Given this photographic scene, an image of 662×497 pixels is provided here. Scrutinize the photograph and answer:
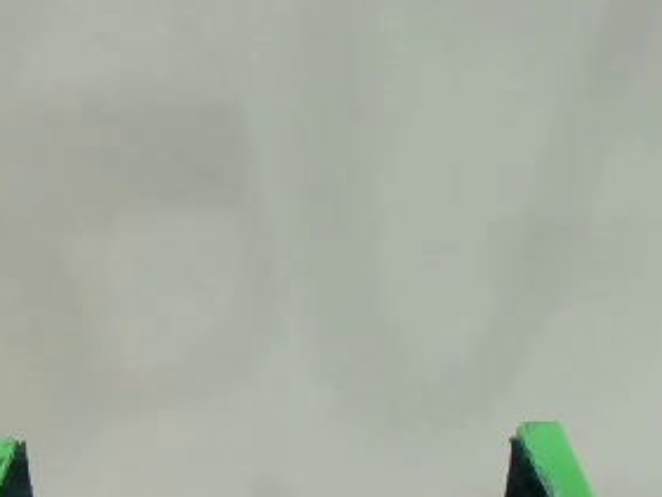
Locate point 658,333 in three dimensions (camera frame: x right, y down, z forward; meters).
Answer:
(0.126, 0.033, 0.311)

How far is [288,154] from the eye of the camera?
10.43 inches

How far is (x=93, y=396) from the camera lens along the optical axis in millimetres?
260

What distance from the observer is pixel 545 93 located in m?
0.285

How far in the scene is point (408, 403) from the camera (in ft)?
0.943

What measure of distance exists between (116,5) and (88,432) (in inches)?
5.27

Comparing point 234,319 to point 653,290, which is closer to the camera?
point 234,319

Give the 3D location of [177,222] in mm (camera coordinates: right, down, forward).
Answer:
(-47, -8, 259)

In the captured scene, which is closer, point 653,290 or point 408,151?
point 408,151

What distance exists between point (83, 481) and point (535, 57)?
20.7cm

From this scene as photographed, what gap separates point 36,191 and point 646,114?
0.699 feet

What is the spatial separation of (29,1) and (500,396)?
0.673 ft

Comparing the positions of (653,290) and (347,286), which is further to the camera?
(653,290)

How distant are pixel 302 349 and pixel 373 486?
2.23 inches

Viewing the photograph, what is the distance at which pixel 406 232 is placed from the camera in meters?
0.278

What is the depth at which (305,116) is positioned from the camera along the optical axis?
10.41 inches

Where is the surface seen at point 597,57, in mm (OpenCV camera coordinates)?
(95, -67, 288)

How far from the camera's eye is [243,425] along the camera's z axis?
0.273m

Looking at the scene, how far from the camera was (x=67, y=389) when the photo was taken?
0.843ft

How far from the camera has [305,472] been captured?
28.1cm

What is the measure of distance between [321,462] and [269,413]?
0.085 feet
